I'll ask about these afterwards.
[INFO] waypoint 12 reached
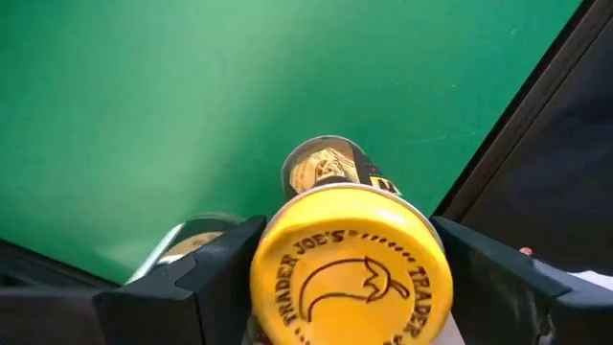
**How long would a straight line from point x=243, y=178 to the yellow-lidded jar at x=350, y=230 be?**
Approximately 11.7 centimeters.

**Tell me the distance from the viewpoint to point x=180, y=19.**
Approximately 14.7 centimeters.

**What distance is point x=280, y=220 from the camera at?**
Approximately 7.4 centimeters.

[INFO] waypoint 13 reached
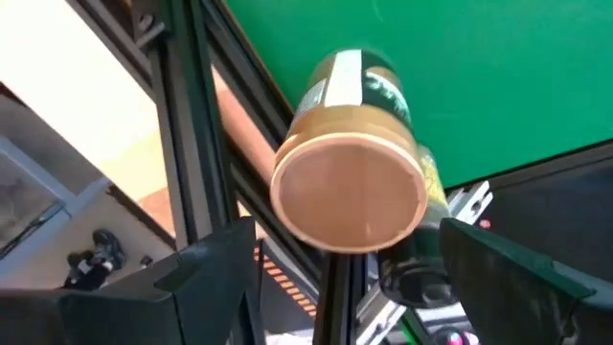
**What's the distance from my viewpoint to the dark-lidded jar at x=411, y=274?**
Approximately 14.9 centimeters.

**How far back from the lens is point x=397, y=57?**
Approximately 19.4 centimeters.

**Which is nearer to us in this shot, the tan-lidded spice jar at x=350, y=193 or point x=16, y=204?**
The tan-lidded spice jar at x=350, y=193.

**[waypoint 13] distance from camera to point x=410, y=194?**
Approximately 11.2 centimeters.

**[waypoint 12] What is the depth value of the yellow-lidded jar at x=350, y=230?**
Approximately 6.8 centimeters.

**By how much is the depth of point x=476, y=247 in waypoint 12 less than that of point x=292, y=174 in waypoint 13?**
4.0 centimeters.

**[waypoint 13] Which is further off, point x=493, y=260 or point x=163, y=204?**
Point x=163, y=204.

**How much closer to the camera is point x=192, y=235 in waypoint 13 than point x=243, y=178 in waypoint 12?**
5.1 centimeters.

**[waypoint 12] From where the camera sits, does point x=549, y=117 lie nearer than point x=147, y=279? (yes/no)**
No.

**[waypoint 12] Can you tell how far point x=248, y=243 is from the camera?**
Approximately 8.4 centimeters.

